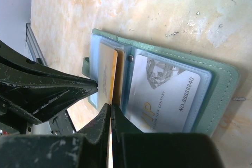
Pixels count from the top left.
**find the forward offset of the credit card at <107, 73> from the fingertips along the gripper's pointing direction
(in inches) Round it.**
1 in.

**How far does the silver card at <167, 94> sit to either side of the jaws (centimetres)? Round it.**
4 cm to the right, approximately.

